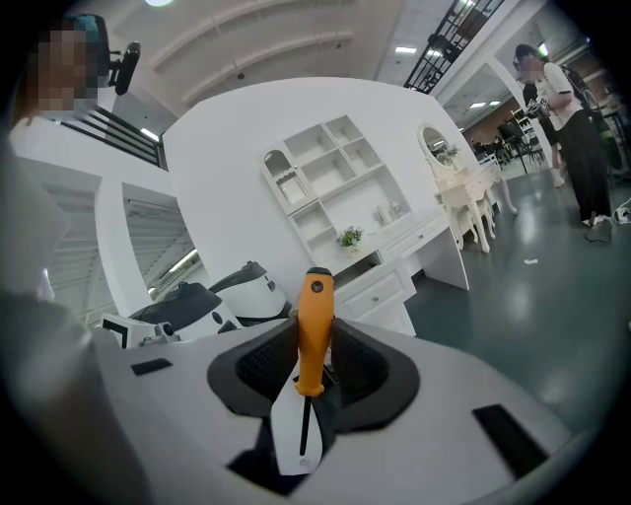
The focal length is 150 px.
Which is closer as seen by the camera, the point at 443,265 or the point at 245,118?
the point at 443,265

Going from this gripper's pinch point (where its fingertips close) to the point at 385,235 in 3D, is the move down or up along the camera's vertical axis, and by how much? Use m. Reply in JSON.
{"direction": "up", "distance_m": 0.147}

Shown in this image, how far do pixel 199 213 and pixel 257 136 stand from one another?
1.086 meters

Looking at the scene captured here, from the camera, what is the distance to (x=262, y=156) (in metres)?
1.144

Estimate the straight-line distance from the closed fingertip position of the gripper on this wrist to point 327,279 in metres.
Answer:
0.033

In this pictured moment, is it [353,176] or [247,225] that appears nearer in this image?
[353,176]

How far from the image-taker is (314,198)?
1166 mm

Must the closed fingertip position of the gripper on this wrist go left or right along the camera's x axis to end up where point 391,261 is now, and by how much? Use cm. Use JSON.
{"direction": "right", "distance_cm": 33.3}

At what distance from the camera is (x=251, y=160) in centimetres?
138.5

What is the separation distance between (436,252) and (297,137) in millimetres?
1657

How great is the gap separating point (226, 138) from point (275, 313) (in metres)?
1.945

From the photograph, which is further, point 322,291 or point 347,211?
point 347,211

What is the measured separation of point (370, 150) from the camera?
1.203 metres

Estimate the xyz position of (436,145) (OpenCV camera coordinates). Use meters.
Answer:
(1.572, -1.352, 1.413)

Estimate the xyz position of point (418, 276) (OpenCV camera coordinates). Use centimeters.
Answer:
(115.6, 32.3, 149.1)

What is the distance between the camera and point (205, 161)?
4.548 feet

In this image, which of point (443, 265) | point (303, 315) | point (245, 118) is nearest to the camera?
point (303, 315)

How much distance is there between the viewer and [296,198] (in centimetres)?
118.5

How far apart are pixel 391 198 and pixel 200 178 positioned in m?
2.136

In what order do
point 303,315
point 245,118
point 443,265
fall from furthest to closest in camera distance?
point 245,118 → point 443,265 → point 303,315

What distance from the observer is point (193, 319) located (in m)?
0.362

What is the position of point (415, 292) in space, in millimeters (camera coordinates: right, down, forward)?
(465, 208, 613)

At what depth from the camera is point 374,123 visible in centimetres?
138.0

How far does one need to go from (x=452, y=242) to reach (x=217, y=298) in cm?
152.8

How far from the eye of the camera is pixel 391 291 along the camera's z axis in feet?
2.004

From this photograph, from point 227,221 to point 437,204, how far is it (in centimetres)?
238.6

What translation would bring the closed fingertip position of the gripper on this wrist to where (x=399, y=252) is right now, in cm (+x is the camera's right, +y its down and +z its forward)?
(52.1, -3.0, 74.7)
